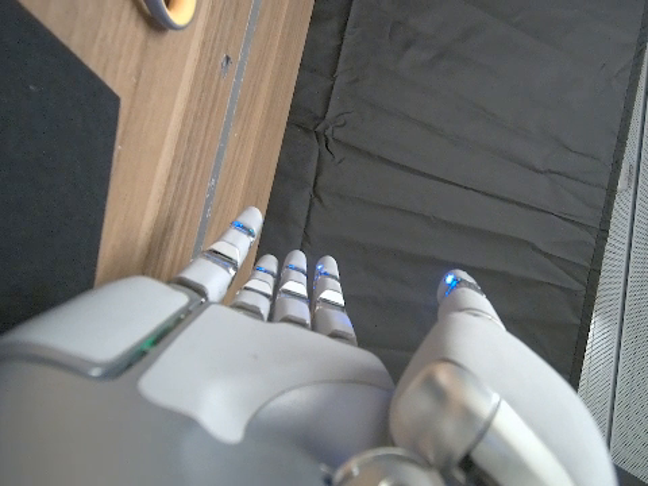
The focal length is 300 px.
Does the surface at 280,93 lie farther from the camera than the surface at 498,261? -> Nope
Does the surface at 394,192 lie farther from the camera than the surface at 115,181? -> Yep
Does the surface at 172,157 lie farther from the camera than the surface at 550,101? -> Nope
Give the depth of the surface at 209,124 relative to the camera. Reply in plain English. -> Depth: 23.5 cm.
Checking: how far is the surface at 550,101 from the surface at 394,192? Reply in plain English. -> That's roughly 47.7 cm.
Based on this photo, what's the distance between the surface at 172,157 and the surface at 115,181? Reply in plain English. -> About 4.9 cm apart.
